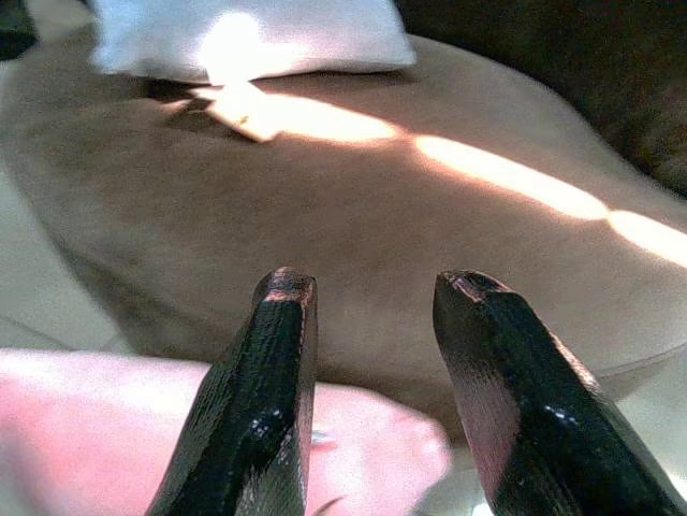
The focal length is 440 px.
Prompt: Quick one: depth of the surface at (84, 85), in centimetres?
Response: 40.0

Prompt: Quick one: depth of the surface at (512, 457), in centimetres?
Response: 6.4

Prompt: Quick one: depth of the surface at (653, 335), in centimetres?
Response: 30.5

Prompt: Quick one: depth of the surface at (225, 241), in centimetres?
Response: 29.7

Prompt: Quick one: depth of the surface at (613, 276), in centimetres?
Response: 31.0

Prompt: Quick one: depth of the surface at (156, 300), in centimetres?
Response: 31.4

